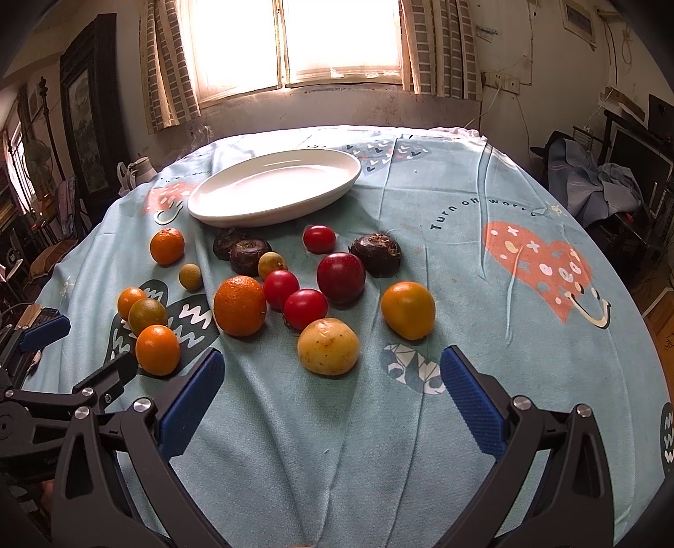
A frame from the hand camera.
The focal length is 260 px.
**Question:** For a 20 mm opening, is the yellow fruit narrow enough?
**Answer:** no

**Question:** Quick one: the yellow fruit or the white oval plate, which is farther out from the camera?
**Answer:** the white oval plate

